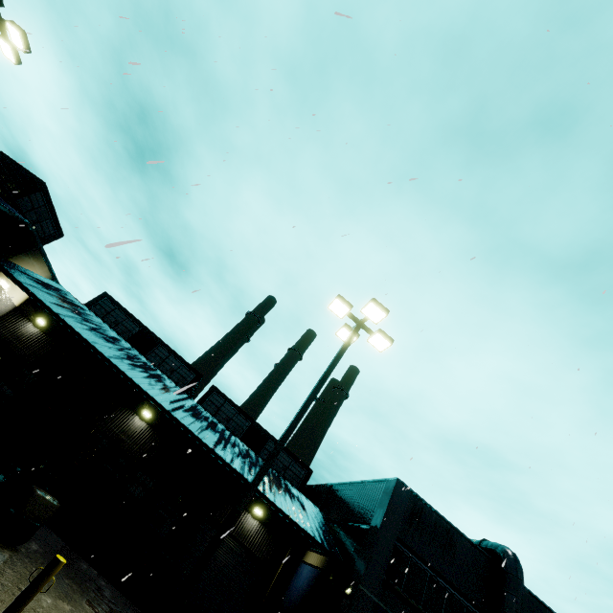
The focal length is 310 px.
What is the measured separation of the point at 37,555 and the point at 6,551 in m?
1.58

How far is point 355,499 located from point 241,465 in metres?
7.70

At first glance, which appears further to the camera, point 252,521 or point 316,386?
point 252,521

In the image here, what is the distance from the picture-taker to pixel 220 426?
20.7 metres

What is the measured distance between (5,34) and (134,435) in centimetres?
1970

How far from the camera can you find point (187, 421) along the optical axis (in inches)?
627

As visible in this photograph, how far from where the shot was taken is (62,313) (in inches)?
635

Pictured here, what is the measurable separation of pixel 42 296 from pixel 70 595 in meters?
13.6

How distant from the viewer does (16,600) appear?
4.77 metres

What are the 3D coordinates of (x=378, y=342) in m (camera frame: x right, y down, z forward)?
(2.46, 1.22, 10.43)

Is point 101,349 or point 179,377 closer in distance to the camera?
point 101,349

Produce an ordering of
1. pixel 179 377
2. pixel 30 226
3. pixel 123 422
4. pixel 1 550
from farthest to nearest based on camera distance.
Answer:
pixel 179 377
pixel 123 422
pixel 30 226
pixel 1 550

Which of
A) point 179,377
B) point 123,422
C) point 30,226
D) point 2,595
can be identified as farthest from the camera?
point 179,377

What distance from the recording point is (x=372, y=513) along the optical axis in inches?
651

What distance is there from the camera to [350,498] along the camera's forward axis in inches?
768

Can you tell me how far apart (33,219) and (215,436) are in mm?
18712

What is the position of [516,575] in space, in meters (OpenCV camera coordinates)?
(10.54, 13.46, 15.36)

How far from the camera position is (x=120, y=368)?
50.3 feet

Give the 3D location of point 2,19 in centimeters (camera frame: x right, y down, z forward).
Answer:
(-1084, -1022, 1092)

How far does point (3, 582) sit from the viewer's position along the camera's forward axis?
6.59m

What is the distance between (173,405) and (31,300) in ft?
43.7

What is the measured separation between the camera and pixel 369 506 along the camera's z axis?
1723cm

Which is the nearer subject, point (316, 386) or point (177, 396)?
point (316, 386)
